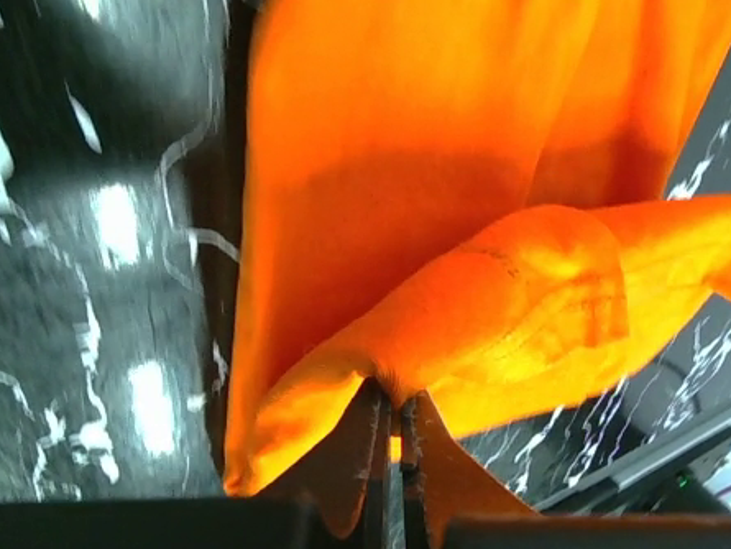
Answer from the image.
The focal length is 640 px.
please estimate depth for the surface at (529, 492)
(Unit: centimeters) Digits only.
39.5

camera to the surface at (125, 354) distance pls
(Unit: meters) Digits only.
0.183

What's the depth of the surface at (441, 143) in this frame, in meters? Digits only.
0.190

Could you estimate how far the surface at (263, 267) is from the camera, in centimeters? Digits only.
18.0

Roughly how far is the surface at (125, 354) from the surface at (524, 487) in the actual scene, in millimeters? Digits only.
287

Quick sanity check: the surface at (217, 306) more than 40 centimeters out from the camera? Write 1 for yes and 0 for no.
0

